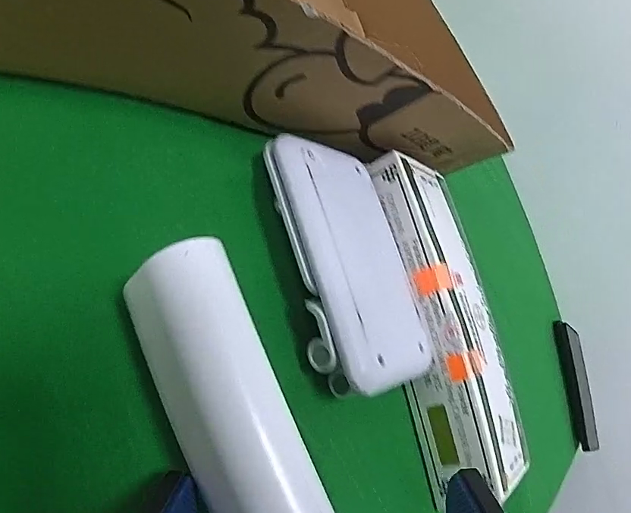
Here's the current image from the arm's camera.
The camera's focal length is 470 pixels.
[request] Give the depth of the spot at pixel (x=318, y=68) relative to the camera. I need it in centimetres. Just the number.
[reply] 15.8
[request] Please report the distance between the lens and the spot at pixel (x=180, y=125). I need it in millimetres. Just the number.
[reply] 169
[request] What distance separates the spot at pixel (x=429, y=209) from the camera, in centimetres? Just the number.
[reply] 22.6
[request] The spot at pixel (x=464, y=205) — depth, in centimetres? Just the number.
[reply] 40.0
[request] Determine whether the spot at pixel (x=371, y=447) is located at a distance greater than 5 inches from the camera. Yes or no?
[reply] yes
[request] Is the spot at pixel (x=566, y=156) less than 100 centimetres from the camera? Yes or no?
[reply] yes
